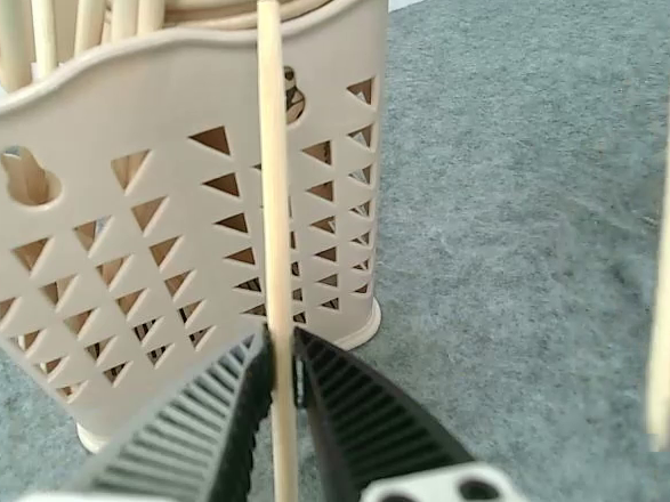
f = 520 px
Q1. Point (182,87) is how far from the camera, in centimeters? Reply in plain English.
A1. I'd estimate 13.4 cm.

Q2. Length of the straight line joining point (53,163) and point (182,87), in centimeters? Reply in plain English.
A2. I'd say 3.9 cm.

Q3. So how far away from us is point (176,410) in this picture, in centimeters? Reply in plain English.
A3. I'd say 9.4 cm.

Q4. Camera distance of point (105,461), in centimeters? Reply in plain English.
A4. Roughly 8.3 cm from the viewpoint.

Q5. From this vantage point, how far off is point (354,402), in centimeters? Reply in plain English.
A5. That's 9.8 cm.

Q6. If I'm looking through this camera, how far away is point (53,163), in centimeters? Reply in plain English.
A6. 13.4 cm or so.

